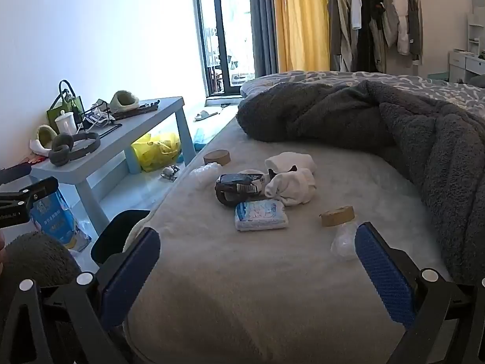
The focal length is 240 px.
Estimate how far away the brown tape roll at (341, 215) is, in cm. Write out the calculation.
Real size ≈ 4.7 cm
Edges: (321, 221), (354, 211)
Size in pixels = sqrt((354 - 321)^2 + (221 - 211)^2) = 34 px
Distance = focal length * real size / size in pixels = 240 * 4.7 / 34 = 33.2 cm
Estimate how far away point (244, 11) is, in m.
2.215
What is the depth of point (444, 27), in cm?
157.6
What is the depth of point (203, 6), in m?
2.241
